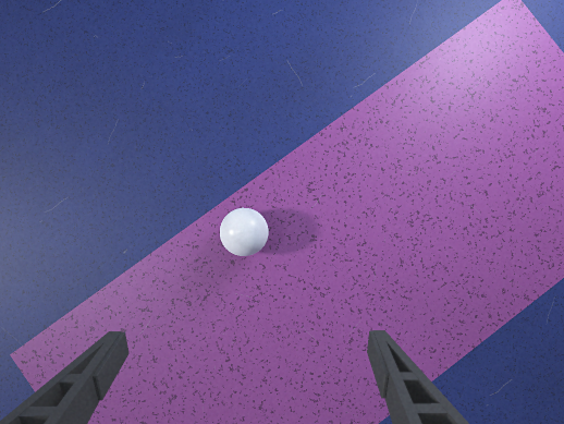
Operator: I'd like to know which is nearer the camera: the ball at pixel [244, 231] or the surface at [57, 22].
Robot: The ball at pixel [244, 231] sits closer.
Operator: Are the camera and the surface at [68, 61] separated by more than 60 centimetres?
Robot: no
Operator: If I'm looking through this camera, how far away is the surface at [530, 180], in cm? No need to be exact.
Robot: 34 centimetres or so.
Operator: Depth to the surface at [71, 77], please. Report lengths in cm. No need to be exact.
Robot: Approximately 36 centimetres.
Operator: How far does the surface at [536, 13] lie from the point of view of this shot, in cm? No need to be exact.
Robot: Its depth is about 36 centimetres.
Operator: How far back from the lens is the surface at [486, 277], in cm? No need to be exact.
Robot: That's 33 centimetres.
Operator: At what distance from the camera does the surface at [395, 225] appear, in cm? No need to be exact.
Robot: 34 centimetres from the camera.
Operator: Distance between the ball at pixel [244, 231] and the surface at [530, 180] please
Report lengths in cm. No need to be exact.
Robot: They're about 28 centimetres apart.
